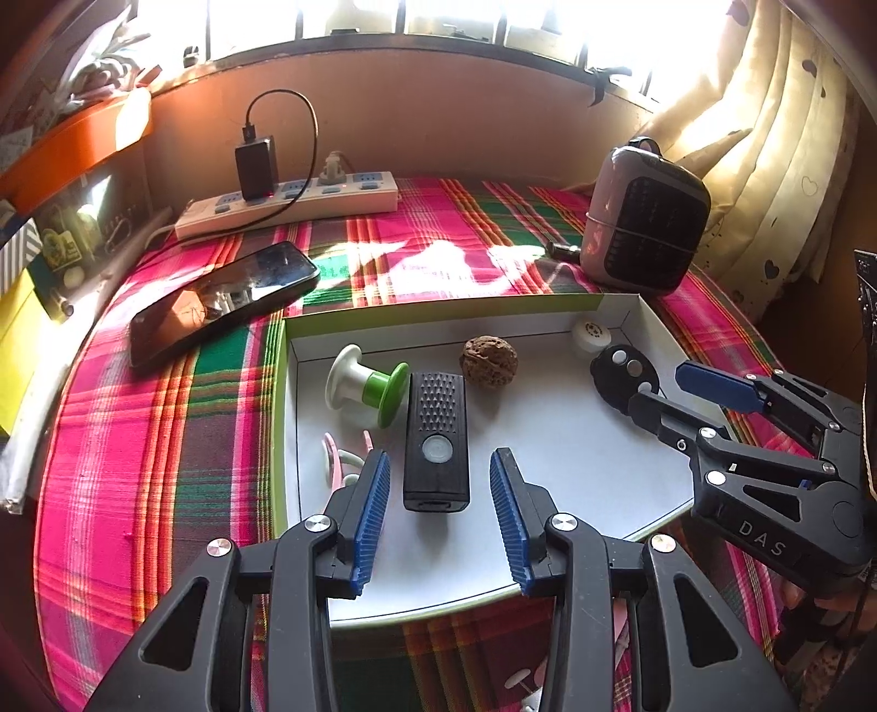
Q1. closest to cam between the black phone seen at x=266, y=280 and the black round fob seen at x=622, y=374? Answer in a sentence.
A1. Checking the black phone seen at x=266, y=280 against the black round fob seen at x=622, y=374, the one with less depth is the black round fob.

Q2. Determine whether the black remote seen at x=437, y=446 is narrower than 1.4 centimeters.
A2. No

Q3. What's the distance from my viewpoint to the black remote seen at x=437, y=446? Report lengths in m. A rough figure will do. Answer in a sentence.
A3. From the viewpoint of this photo, the black remote seen at x=437, y=446 is 0.14 meters away.

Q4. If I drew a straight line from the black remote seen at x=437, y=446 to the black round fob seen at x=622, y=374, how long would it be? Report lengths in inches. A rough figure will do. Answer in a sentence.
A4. The 3D distance between the black remote seen at x=437, y=446 and the black round fob seen at x=622, y=374 comes to 5 inches.

